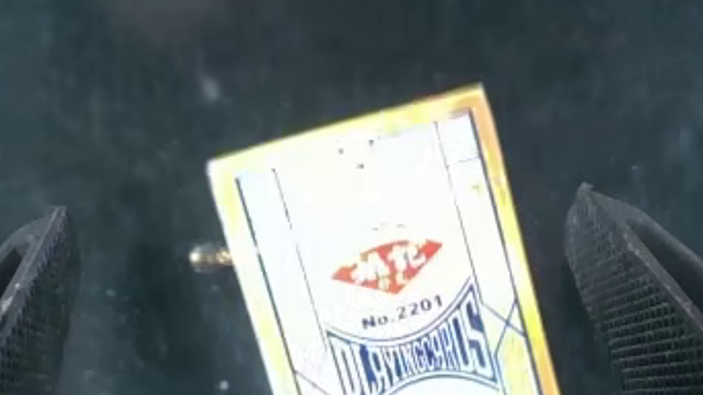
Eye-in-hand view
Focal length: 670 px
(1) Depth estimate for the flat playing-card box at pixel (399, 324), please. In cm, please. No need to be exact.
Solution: Maybe 14 centimeters.
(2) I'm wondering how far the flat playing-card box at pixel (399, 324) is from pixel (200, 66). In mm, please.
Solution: Around 72 millimeters, point to point.
